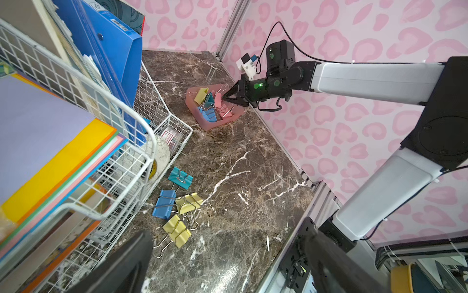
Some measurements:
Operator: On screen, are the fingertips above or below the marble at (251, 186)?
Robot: below
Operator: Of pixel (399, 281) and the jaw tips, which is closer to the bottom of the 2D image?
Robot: pixel (399, 281)
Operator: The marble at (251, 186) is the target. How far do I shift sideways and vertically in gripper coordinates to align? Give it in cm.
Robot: right: 6.6 cm / down: 22.8 cm
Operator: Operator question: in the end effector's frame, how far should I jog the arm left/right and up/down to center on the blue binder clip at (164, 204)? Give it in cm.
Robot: left: 12.8 cm / down: 15.9 cm
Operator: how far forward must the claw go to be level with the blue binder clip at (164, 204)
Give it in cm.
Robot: approximately 18.3 cm
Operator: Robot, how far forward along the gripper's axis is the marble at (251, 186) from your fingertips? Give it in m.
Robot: approximately 0.316 m
